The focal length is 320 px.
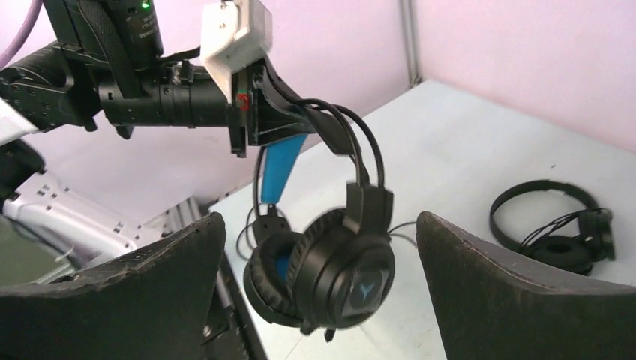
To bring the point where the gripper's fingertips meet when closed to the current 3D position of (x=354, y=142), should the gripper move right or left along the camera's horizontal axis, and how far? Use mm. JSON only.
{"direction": "right", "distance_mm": 29}

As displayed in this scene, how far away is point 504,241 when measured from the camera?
499 mm

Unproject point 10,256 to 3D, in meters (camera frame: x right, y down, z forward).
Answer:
(-0.652, 0.161, 0.673)

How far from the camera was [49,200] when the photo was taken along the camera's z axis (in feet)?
1.425

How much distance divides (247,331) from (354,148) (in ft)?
1.346

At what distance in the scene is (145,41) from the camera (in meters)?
0.257

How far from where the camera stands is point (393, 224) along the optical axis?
599mm

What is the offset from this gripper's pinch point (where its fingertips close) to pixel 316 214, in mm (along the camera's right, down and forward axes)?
(-7, 53, 523)

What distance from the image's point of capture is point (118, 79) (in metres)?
0.260

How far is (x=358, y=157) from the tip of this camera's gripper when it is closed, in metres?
0.125

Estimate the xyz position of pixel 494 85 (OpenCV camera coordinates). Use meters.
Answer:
(0.404, -0.222, 0.744)

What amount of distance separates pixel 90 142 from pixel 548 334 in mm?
815

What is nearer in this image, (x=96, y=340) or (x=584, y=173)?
(x=96, y=340)

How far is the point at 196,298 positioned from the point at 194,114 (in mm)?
213

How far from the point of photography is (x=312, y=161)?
2.645ft

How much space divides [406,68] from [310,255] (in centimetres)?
85.4

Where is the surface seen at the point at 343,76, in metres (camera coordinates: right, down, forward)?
(0.061, -0.284, 0.877)

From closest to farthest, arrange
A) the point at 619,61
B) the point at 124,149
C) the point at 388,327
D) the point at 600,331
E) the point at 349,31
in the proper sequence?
the point at 600,331, the point at 388,327, the point at 619,61, the point at 124,149, the point at 349,31

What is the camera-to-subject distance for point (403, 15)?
2.816ft

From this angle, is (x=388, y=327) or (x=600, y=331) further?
(x=388, y=327)

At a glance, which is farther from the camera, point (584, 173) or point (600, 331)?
point (584, 173)

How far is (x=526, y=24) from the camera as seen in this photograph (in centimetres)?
60.8

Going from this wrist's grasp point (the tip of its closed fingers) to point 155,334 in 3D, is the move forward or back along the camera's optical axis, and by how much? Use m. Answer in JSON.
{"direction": "back", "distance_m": 0.062}

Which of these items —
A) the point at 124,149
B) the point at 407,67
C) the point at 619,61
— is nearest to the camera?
the point at 619,61

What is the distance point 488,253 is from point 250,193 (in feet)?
2.387

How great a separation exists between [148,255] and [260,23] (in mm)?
188

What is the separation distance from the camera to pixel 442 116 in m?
0.783
